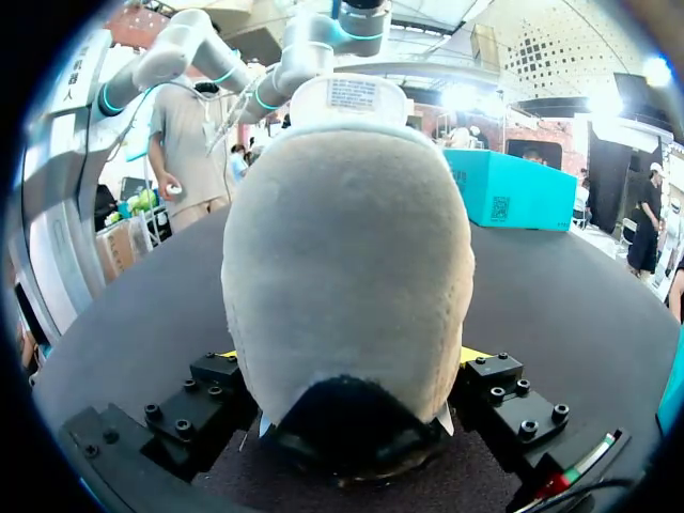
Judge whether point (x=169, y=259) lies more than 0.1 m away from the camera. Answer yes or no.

yes

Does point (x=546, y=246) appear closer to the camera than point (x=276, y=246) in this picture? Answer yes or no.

no

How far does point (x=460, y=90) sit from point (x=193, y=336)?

6.085 m

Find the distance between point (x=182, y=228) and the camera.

0.759 m

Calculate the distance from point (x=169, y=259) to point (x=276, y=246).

0.365 m

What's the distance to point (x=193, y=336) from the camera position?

0.140 m

